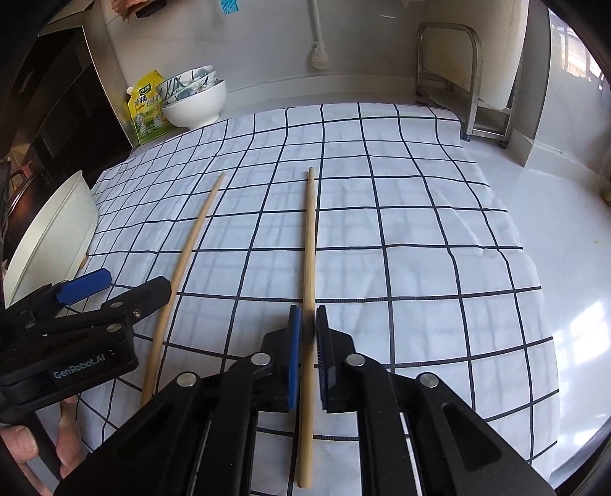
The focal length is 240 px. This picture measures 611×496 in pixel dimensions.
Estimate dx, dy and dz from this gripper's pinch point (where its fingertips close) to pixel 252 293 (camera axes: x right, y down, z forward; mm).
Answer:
(-36, -16, 18)

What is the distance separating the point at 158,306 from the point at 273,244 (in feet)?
0.30

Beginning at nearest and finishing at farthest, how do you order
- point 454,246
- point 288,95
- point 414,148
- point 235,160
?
point 454,246
point 414,148
point 235,160
point 288,95

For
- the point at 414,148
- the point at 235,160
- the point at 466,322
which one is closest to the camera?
the point at 466,322

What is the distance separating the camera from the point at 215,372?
0.12m

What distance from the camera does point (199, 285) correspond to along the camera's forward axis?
0.16 m

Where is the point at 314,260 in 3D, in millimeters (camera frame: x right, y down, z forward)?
(5, 0, 153)

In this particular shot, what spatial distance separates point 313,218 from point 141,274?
159 millimetres

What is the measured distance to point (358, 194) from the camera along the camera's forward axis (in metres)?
0.18

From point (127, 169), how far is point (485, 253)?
0.53 meters

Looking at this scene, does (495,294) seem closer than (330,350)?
No

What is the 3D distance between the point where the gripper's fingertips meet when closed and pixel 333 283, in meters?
0.03

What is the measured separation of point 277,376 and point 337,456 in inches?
2.45

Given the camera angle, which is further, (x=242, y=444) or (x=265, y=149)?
(x=265, y=149)

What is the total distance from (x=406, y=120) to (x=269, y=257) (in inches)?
9.04

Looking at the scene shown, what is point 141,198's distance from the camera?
25.0cm

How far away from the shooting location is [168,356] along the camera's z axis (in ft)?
0.41

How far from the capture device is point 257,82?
37.9 cm

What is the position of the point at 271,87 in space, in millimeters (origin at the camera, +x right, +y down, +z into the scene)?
(-73, -356, 381)

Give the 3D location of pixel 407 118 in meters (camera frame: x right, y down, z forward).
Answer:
(0.121, -0.170, 0.225)

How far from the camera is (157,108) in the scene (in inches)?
14.98

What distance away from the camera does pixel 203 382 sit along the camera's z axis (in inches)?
2.70

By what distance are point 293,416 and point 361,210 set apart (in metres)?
0.15

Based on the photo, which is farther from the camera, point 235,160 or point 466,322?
point 235,160

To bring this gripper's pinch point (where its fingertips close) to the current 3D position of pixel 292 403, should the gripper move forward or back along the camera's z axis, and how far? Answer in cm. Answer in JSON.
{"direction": "back", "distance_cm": 6.1}

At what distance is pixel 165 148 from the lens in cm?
31.3

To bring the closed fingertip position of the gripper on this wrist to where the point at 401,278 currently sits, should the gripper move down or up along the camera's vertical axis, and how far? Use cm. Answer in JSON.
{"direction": "up", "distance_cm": 2.5}
